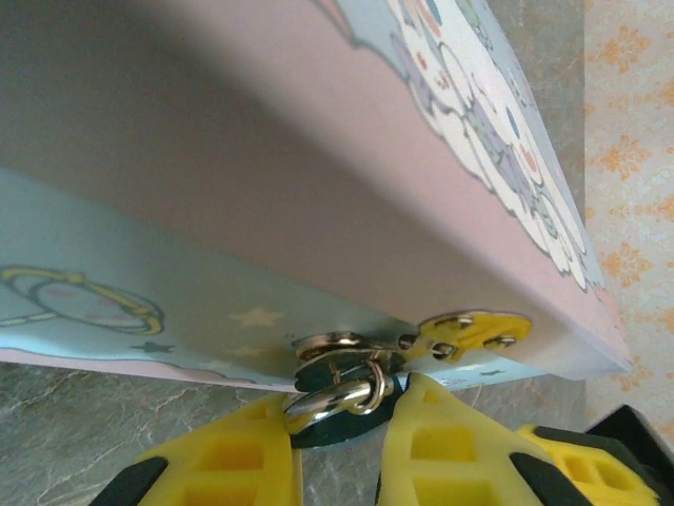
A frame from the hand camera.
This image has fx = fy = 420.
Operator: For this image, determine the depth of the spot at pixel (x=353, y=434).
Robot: Looking through the camera, the spot at pixel (x=353, y=434) is about 8.1 centimetres away.
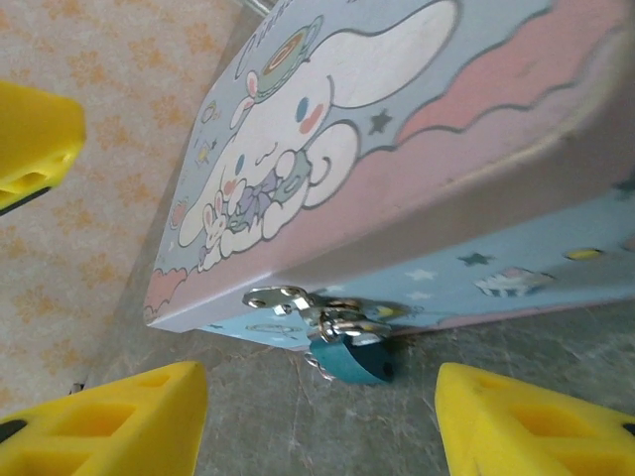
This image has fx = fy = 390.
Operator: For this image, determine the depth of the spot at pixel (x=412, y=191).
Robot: Looking through the camera, the spot at pixel (x=412, y=191) is about 6.3 centimetres away.
